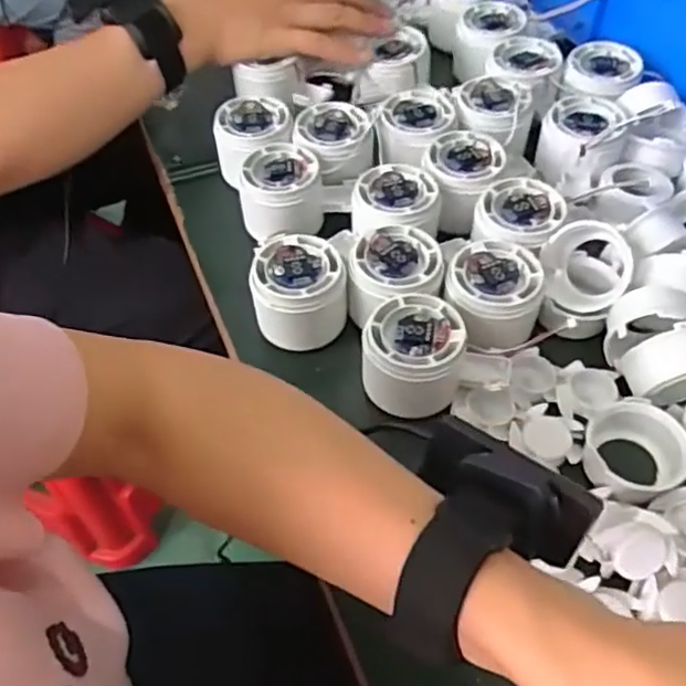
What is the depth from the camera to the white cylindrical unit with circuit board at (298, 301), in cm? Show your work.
Opposite edges: (298, 234), (298, 352)
Actual size across the view ≈ 7.4 cm
Size in pixels = 352 − 234 = 118 px
Focal length ≈ 710 px
Distance from the camera = focal length × actual size ÷ size in pixels = 710 × 7.4 ÷ 118 = 44.5 cm
